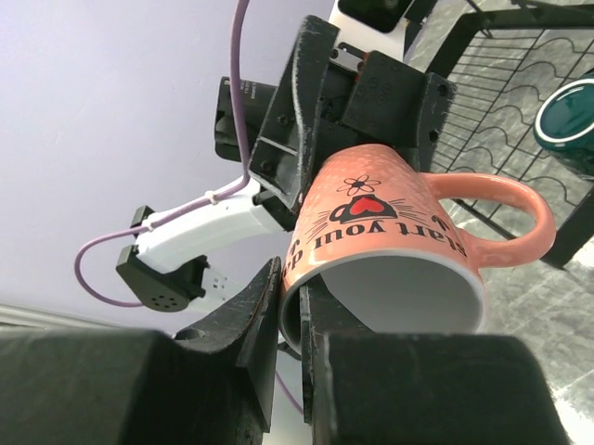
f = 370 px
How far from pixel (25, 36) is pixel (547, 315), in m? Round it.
They're about 0.93 metres apart.
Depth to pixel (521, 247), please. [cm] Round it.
The camera is 13 centimetres from pixel (521, 247).
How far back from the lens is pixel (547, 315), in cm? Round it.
Somewhere near 42 centimetres.
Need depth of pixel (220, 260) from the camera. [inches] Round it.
Close to 36 inches.
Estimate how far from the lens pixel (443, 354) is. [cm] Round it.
Somewhere near 3 centimetres.
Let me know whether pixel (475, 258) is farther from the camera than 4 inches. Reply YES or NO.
YES
